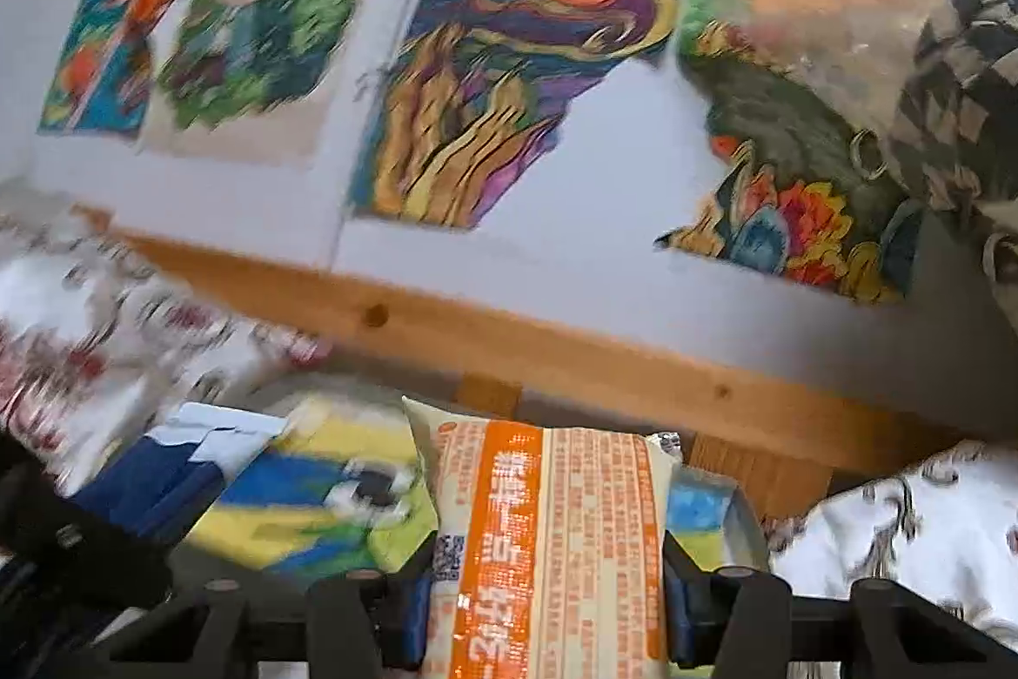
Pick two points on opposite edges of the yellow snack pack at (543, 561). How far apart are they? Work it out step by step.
Actual span ≈ 4.2 cm
Edge pixels: (434, 564), (660, 559)
Span in the image = √((660 - 434)² + (564 - 559)²) = 226 px
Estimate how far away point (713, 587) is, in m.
0.107
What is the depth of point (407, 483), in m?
0.440
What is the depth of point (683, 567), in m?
0.116
